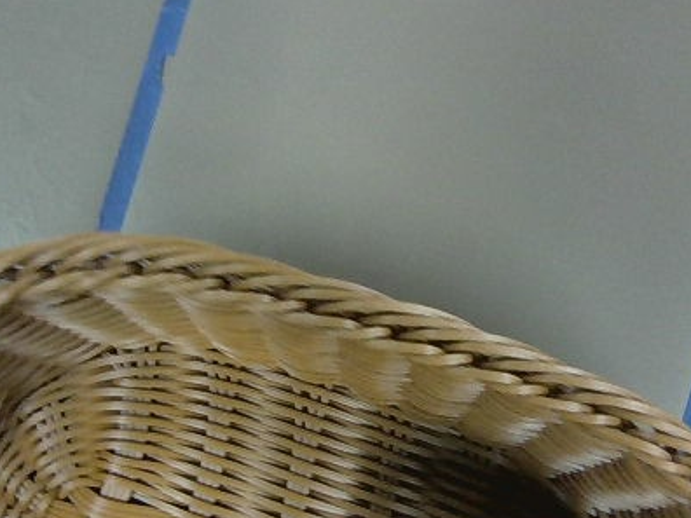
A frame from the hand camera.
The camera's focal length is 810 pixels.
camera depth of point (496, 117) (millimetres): 307
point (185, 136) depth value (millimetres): 314
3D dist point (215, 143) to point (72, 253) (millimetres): 89
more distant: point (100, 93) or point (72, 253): point (100, 93)
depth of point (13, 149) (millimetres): 319
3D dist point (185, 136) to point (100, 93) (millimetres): 38
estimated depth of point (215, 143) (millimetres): 313
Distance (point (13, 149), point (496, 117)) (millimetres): 188
